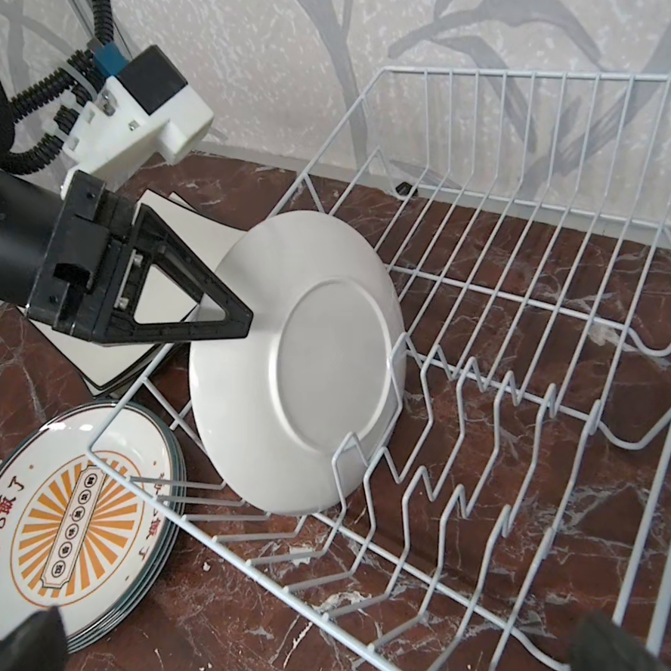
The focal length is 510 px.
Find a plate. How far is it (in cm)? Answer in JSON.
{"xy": [295, 385], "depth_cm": 32.6}
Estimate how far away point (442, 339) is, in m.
0.455
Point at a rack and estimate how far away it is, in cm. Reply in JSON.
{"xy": [558, 202], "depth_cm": 51.6}
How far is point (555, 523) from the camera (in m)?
0.346
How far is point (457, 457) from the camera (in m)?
0.392
